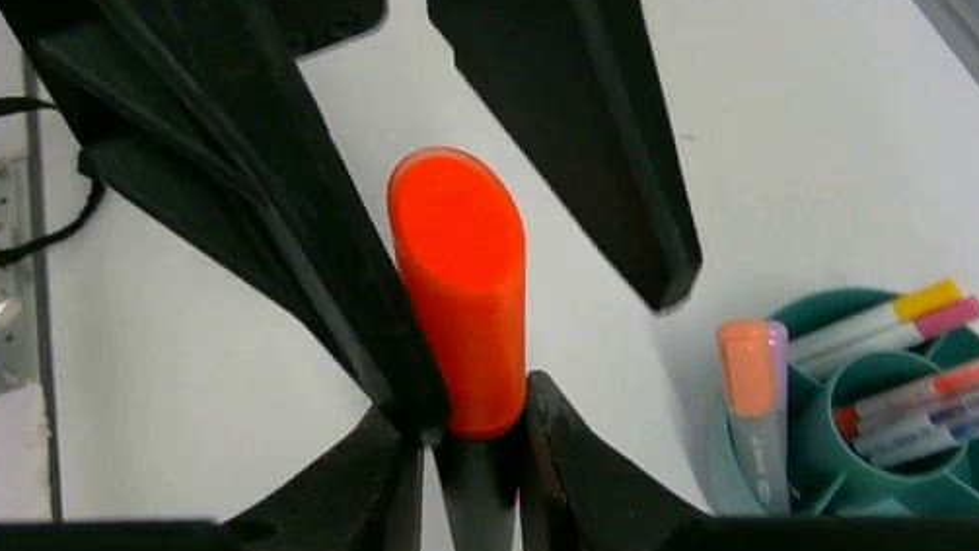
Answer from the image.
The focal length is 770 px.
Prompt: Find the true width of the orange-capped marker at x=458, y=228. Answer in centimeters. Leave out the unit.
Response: 1.3

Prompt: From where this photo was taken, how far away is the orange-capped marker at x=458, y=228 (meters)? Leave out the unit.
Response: 0.088

